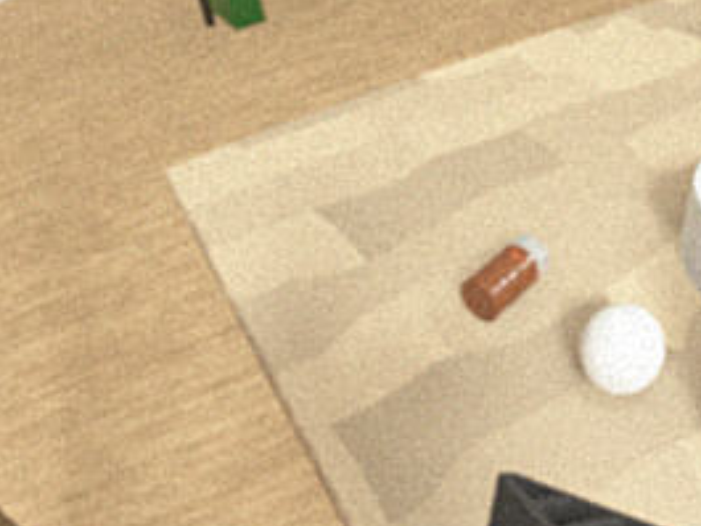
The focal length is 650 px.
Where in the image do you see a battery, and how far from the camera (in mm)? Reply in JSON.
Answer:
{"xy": [506, 278], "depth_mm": 338}

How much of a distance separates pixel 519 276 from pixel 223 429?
31.84 inches

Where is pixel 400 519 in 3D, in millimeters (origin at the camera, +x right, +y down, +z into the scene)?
(25, 111, 270)

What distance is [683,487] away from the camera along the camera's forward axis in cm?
26.2

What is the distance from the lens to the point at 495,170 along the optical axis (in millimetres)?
448

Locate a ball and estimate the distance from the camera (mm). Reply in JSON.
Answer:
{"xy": [622, 350], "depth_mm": 278}

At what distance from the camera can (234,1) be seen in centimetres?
226.7

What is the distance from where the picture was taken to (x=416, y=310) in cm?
36.1

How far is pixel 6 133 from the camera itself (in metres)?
2.016

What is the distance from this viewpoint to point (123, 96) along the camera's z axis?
2.064m

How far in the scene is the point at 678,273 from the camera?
35.7 centimetres

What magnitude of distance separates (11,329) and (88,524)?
559mm

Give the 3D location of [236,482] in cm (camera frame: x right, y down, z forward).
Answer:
(-17.0, 34.5, 96.5)

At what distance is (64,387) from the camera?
1.138 m
